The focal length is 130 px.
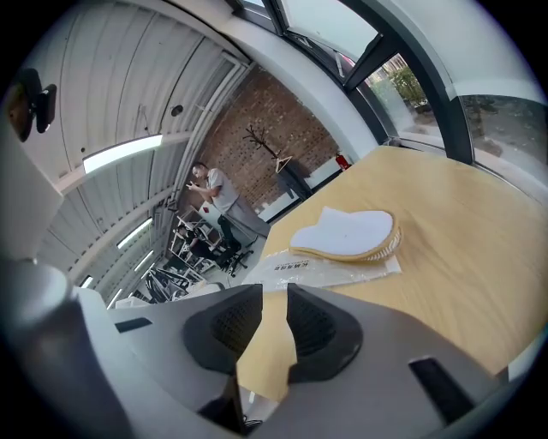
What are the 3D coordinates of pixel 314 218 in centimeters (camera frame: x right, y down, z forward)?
(12.3, -1.2, 39.8)

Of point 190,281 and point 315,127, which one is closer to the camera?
point 190,281

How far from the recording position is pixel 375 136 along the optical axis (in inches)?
36.90

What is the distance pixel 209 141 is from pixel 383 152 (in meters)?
3.130

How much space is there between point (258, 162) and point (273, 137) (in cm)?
58.0

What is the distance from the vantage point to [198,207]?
11.745ft

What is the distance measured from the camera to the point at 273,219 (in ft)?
10.460

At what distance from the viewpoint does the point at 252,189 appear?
288.6cm

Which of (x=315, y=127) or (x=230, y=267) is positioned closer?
(x=315, y=127)

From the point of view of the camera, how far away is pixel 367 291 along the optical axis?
0.141m

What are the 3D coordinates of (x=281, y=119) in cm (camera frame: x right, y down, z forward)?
(10.1, -177.8, 191.4)

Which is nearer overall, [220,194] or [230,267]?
[220,194]

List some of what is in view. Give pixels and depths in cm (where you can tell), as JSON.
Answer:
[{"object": "bag", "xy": [308, 267], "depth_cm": 25.9}, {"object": "slipper", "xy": [348, 233]}]

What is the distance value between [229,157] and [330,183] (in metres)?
2.688

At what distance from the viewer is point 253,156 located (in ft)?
7.971

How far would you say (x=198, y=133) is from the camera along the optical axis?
6.608ft

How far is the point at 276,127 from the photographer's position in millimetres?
2009

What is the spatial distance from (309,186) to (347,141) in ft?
4.079
